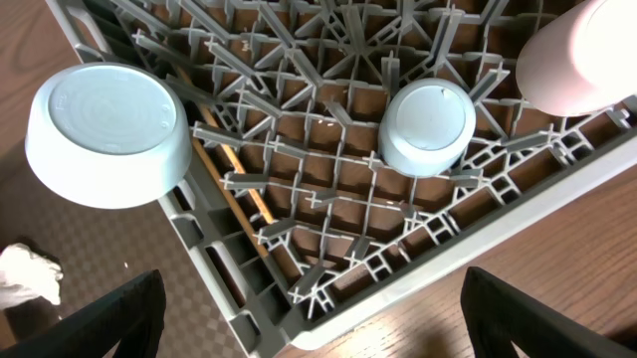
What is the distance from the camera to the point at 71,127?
215mm

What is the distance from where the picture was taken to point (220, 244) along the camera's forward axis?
0.29 metres

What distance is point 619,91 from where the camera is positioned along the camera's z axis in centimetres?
18.1

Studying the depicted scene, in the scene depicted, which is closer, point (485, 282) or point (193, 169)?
point (485, 282)

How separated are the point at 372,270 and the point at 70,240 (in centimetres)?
38.6

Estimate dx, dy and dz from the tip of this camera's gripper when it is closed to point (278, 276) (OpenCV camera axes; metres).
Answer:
(-0.038, 0.067, 0.236)

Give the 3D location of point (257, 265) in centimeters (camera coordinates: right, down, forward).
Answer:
(-5.8, 8.8, 32.6)

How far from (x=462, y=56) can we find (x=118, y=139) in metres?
0.29

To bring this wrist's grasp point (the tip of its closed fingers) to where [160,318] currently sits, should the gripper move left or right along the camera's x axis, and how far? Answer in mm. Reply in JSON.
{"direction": "left", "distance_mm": 39}

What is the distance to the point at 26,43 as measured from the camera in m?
0.44

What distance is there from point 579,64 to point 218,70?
1.014ft

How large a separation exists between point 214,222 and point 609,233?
351 millimetres

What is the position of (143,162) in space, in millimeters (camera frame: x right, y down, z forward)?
(-124, -11, 232)

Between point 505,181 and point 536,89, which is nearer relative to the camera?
point 536,89

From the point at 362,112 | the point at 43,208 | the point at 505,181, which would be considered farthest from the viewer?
the point at 43,208

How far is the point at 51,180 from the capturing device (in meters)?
0.23

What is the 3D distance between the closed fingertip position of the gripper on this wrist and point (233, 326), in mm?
187

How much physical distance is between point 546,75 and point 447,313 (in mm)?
222

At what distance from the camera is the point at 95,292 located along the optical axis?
0.40 m

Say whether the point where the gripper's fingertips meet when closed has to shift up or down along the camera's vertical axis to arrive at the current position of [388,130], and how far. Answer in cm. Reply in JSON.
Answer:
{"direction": "up", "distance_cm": 6.7}

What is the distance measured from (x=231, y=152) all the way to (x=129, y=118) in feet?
0.38

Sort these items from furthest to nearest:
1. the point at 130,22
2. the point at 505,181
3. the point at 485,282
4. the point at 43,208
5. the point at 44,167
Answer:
the point at 43,208
the point at 130,22
the point at 505,181
the point at 44,167
the point at 485,282

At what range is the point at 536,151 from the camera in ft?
0.90

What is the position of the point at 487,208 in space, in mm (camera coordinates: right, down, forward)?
(157, 28, 294)

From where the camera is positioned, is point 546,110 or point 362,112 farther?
point 362,112

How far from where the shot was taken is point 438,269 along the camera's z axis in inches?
11.04

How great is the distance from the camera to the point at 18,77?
0.44m
